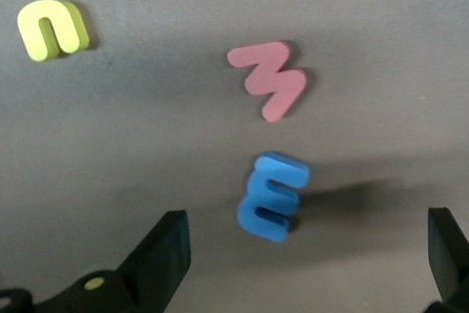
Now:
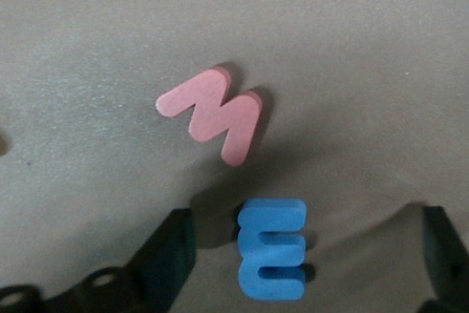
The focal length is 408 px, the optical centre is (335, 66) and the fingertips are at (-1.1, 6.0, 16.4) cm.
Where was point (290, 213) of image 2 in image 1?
[296, 172]
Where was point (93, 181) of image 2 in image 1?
[154, 95]
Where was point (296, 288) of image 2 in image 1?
[280, 232]
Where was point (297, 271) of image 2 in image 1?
[284, 220]
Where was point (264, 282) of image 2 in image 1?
[257, 219]
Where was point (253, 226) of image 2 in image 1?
[264, 172]
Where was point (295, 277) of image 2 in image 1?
[281, 224]
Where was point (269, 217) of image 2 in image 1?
[279, 170]
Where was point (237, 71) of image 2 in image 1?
[296, 51]
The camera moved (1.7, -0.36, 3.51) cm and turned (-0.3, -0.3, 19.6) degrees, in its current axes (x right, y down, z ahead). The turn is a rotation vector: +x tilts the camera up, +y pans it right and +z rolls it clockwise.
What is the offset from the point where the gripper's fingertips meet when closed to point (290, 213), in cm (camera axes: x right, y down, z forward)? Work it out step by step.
Same point in image 1: (296, 172)
Lens distortion: small
Without the rotation = (296, 172) rotated by (0.3, 0.3, -19.6) degrees = (336, 176)
Parallax in x = 336 − 290 = 46 px
Pixels from centre = 336 − 335 = 1 px
Depth = (focal length × move right − pixels from centre × move ahead) ÷ parallax = (408 × 1.7 − 1 × 3.51) ÷ 46 = (693.6 − 3.51) ÷ 46 = 690.09 ÷ 46 = 15.0 cm
Right of the camera = (x − centre x) × depth ÷ focal length = (290 − 335) × 15.0 ÷ 408 = -1.7 cm
Down from the camera = (y − centre y) × depth ÷ focal length = (213 − 66) × 15.0 ÷ 408 = 5.4 cm
From the fingertips = (right, down, depth) − fingertips = (-1.7, 5.4, 15.0) − (-1.1, 6.0, 16.4) = (-0.6, -0.6, -1.4) cm
Between the fingers? yes
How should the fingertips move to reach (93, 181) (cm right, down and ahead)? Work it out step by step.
Same point in image 1: (154, 95)
Lens distortion: small
Without the rotation = (154, 95) rotated by (0.3, 0.3, -19.6) degrees = (176, 151)
Parallax in x = 176 − 93 = 83 px
Pixels from centre = 176 − 335 = -159 px
Depth = (focal length × move right − pixels from centre × move ahead) ÷ parallax = (408 × 1.7 − (-159) × 3.51) ÷ 83 = (693.6 − (-558.09)) ÷ 83 = 1251.69 ÷ 83 = 15.1 cm
Right of the camera ≈ -9.1 cm
Down from the camera ≈ 4.3 cm
From the fingertips = (right, down, depth) − fingertips = (-9.1, 4.3, 15.1) − (-1.1, 6.0, 16.4) = (-8.0, -1.7, -1.3) cm
Between the fingers? no
